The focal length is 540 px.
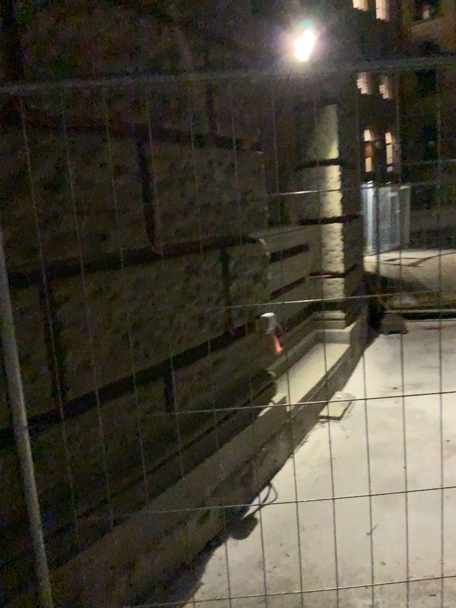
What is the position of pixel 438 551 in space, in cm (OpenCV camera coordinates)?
(94, 111, 245)

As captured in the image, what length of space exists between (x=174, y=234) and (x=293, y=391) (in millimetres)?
1796

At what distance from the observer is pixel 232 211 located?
9.49 feet

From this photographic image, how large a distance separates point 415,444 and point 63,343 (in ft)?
7.79

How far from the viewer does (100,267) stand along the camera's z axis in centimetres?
214

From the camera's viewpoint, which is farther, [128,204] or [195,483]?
[195,483]

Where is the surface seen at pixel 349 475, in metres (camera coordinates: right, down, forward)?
(0.71, 1.00, 3.19)

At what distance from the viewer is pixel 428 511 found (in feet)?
8.93

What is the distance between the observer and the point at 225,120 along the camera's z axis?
289 centimetres

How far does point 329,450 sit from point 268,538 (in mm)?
532

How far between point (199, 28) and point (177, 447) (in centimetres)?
199

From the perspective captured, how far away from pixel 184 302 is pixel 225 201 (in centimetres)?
64

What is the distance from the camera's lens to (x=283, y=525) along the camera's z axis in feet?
8.71

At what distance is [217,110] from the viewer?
281 centimetres

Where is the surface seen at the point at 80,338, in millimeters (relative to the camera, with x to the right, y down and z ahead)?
(-523, 122, 1914)

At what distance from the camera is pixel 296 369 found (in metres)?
4.20

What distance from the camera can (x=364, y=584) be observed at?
2271 mm

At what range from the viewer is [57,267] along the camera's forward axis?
1.94 m

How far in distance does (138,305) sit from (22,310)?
57 cm
